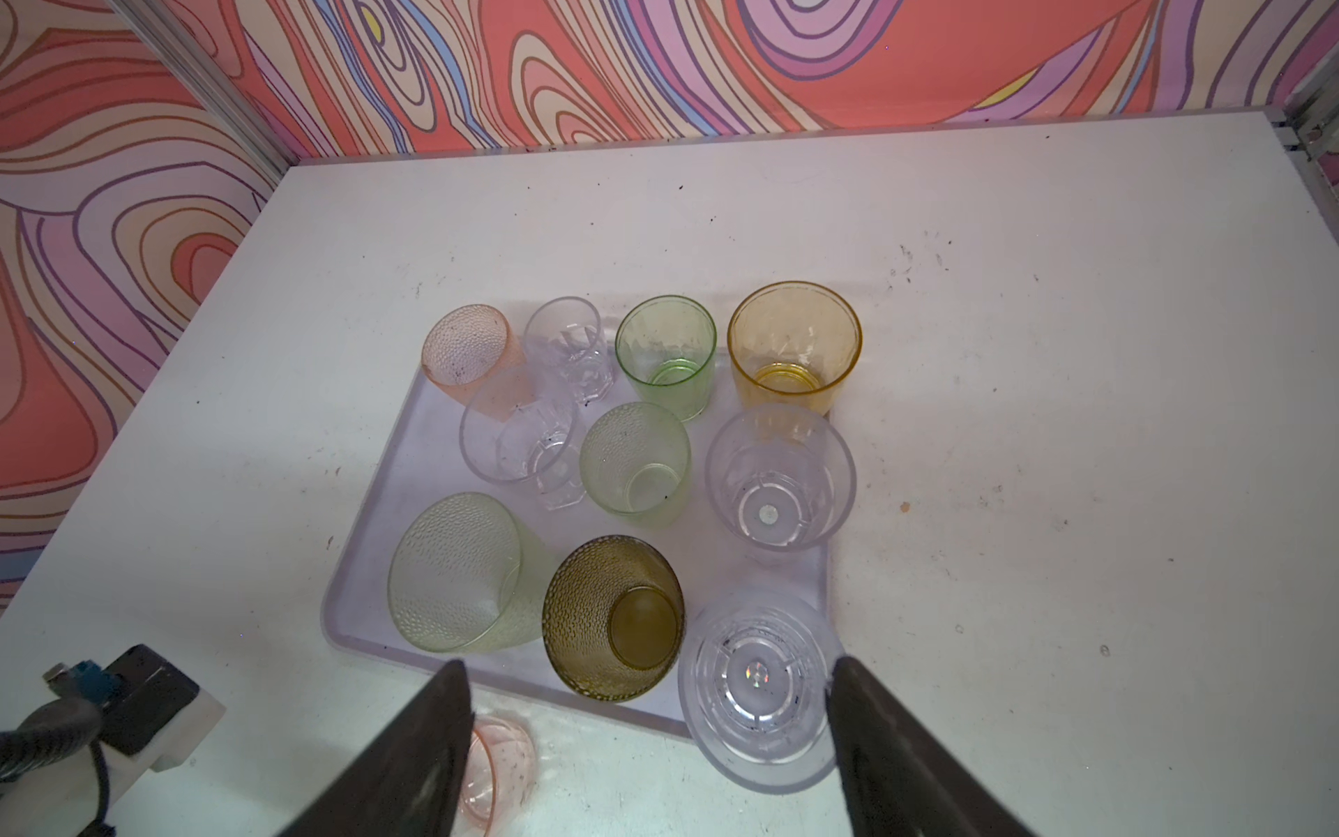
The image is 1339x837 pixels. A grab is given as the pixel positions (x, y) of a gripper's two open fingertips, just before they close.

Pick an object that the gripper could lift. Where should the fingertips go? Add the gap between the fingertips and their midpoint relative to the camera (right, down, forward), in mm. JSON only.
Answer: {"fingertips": [[726, 414], [843, 430]], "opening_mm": 75, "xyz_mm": [92, 4, 308]}

